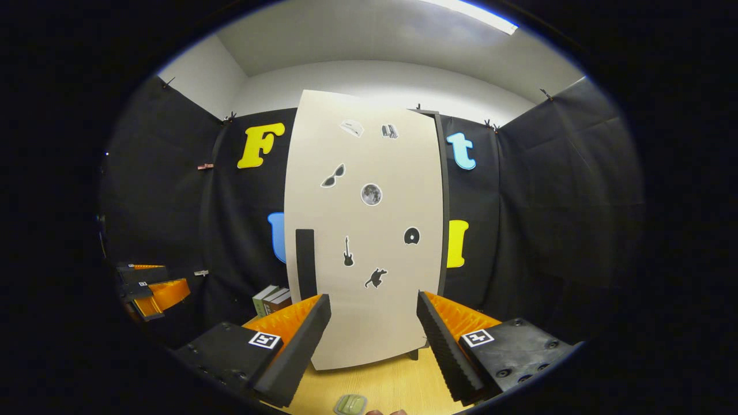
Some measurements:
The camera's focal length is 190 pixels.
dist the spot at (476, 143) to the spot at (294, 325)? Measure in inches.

50.8

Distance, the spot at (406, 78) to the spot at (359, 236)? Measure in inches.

56.2

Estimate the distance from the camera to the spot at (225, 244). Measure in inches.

27.2

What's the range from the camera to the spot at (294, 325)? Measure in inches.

3.6

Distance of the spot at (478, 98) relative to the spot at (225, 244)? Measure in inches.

82.1

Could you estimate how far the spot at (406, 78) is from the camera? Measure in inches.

41.1

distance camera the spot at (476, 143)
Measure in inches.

38.5

